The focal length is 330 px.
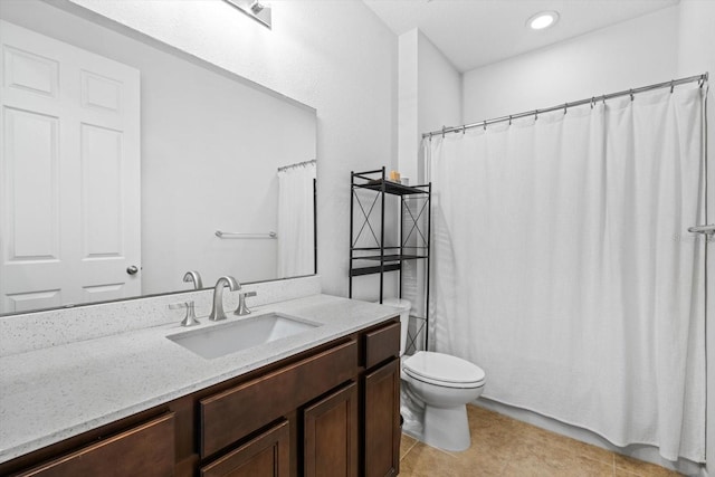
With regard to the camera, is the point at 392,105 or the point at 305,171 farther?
the point at 392,105

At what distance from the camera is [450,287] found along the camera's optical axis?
2.39 m

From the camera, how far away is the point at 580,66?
245 cm

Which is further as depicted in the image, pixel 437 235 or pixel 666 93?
pixel 437 235

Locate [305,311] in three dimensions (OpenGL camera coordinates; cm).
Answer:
(-22, -31, -141)

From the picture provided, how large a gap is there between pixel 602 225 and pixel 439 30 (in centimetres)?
174

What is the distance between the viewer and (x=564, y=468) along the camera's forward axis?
170 centimetres

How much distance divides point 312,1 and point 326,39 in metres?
0.19

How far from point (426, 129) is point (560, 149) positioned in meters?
0.92

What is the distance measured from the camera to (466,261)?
7.64 feet

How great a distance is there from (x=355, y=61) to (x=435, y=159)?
87 centimetres

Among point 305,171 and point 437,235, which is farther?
point 437,235

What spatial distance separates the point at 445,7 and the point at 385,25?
1.36 ft

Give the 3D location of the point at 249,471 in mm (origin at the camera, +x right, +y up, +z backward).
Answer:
(-277, -599, -840)

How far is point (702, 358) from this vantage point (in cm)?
159

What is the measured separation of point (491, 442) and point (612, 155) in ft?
5.85

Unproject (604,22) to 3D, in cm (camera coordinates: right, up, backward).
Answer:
(174, 151, -230)

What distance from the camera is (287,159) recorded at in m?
1.62

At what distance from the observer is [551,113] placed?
2.03 m

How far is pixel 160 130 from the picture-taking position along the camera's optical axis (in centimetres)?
118

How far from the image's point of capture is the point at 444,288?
7.93ft

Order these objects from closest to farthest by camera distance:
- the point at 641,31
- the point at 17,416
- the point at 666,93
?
the point at 17,416, the point at 666,93, the point at 641,31

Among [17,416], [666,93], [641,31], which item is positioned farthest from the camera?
[641,31]
